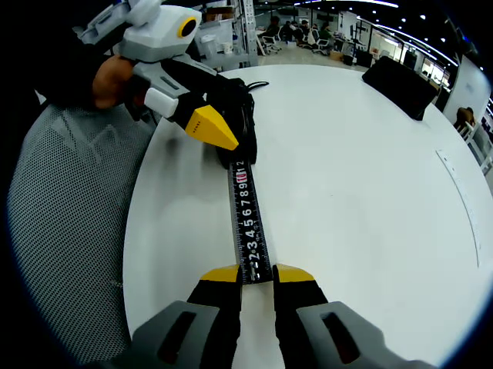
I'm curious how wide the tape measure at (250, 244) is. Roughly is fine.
0.02 m

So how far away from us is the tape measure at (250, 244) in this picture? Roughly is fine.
0.12 m

